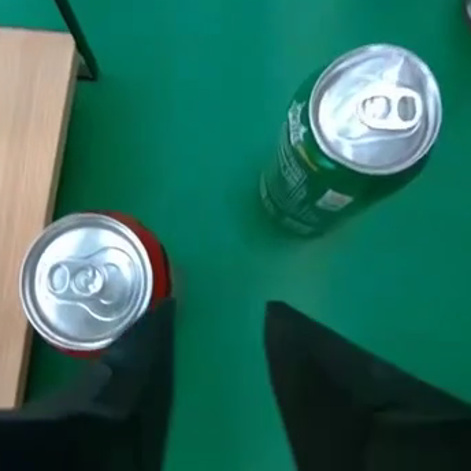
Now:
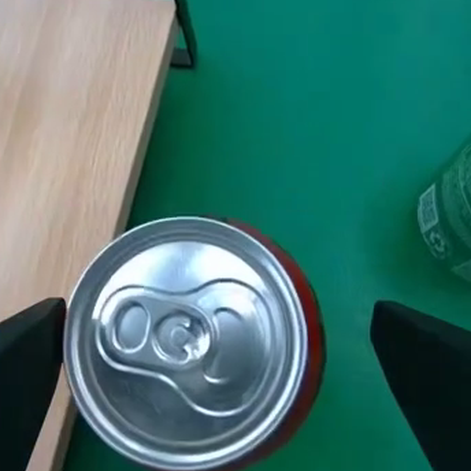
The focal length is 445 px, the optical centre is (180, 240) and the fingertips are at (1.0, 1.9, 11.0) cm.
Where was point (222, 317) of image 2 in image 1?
[108, 268]
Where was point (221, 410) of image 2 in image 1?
[110, 317]
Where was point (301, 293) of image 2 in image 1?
[150, 252]
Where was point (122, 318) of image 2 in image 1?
[53, 274]
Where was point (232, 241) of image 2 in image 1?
[112, 226]
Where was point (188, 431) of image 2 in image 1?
[93, 330]
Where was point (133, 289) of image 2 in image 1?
[57, 258]
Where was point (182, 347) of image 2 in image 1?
[88, 286]
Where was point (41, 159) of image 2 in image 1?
out of view
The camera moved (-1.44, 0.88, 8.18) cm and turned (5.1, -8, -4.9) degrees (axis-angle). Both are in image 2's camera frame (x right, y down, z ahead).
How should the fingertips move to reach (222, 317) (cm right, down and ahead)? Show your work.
Match in image 1: (108, 268)
Lens distortion: small
With the camera's turn undone = (108, 268) rotated by (-5.1, 8, 4.9) degrees = (167, 304)
Parallax in x = 167 - 222 = -55 px
Pixels from centre = 167 - 180 = -13 px
Depth = (focal length · move right - pixels from centre · move ahead) / parallax = (445 · (-1.44) - (-13) · 8.18) / (-55) = (-640.8 - (-106.34)) / (-55) = -534.46 / (-55) = 9.7 cm
Right of the camera = (x - centre x) · depth / focal length = (222 - 180) · 9.7 / 445 = 0.9 cm
Down from the camera = (y - centre y) · depth / focal length = (317 - 240) · 9.7 / 445 = 1.7 cm
From the fingertips = (right, down, depth) - fingertips = (0.9, 1.7, 9.7) - (1.0, 1.9, 11.0) = (-0.1, -0.2, -1.3) cm
Would closing now pinch that exact spot? yes
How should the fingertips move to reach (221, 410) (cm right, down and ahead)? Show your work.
Match in image 1: (110, 317)
Lens distortion: small
With the camera's turn undone = (110, 317) rotated by (-5.1, 8, 4.9) degrees = (164, 354)
Parallax in x = 164 - 221 = -57 px
Pixels from centre = 164 - 180 = -16 px
Depth = (focal length · move right - pixels from centre · move ahead) / parallax = (445 · (-1.44) - (-16) · 8.18) / (-57) = (-640.8 - (-130.88)) / (-57) = -509.92 / (-57) = 8.9 cm
Right of the camera = (x - centre x) · depth / focal length = (221 - 180) · 8.9 / 445 = 0.8 cm
Down from the camera = (y - centre y) · depth / focal length = (410 - 240) · 8.9 / 445 = 3.4 cm
From the fingertips = (right, down, depth) - fingertips = (0.8, 3.4, 8.9) - (1.0, 1.9, 11.0) = (-0.2, 1.5, -2.1) cm
Would closing now pinch that exact spot? yes
